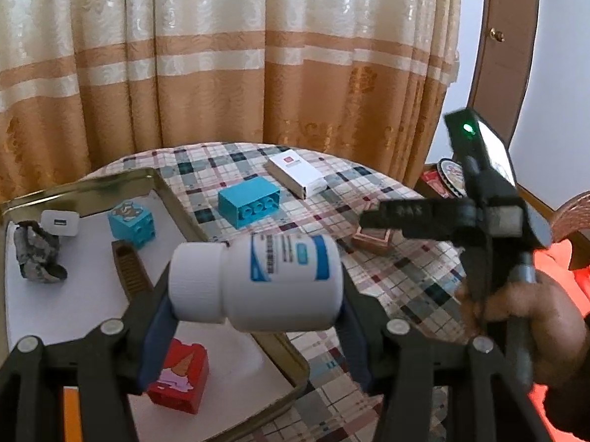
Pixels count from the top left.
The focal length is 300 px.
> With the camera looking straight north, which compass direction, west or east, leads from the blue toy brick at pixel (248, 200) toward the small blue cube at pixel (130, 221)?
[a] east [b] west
[b]
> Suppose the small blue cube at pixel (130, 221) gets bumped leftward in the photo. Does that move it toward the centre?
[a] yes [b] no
[b]
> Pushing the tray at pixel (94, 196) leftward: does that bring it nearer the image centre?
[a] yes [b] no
[b]
